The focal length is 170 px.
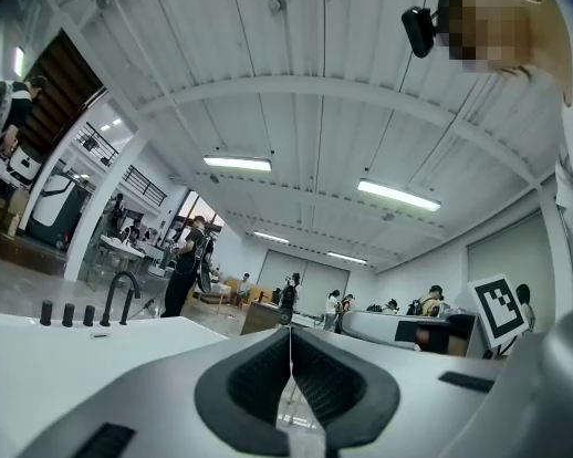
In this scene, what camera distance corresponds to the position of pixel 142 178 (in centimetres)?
644.2

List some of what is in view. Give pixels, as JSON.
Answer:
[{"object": "spout", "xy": [112, 290]}]

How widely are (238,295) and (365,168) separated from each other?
526.2 centimetres

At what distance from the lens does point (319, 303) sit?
5132 millimetres

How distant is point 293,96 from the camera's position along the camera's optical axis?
1.61 meters

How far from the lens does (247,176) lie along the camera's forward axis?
128.71 inches

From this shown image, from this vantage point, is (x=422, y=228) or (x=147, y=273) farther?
(x=147, y=273)

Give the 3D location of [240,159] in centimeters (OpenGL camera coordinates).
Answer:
(-67.0, 102.5, -235.4)

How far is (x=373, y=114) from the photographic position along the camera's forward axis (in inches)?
58.68

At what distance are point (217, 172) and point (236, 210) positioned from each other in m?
1.75

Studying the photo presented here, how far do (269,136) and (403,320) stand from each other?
8.368 ft

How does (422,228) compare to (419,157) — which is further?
(422,228)

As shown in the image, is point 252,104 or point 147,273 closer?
point 252,104

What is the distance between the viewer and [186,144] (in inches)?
108.77

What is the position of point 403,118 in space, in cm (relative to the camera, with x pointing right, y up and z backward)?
(119.4, 117.7, -138.1)

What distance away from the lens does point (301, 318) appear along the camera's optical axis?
17.237ft

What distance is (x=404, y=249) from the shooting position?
12.548 feet

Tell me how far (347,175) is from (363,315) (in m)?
2.62
